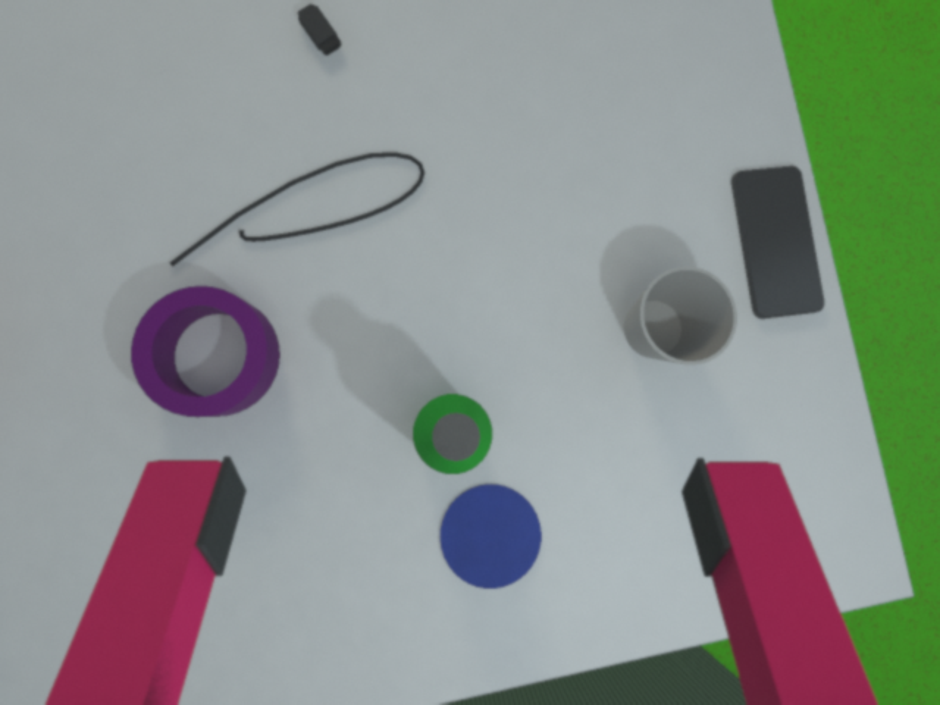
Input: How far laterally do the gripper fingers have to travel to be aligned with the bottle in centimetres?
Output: Left 0.9 cm.
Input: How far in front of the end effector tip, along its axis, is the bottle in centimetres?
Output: 16.6 cm.
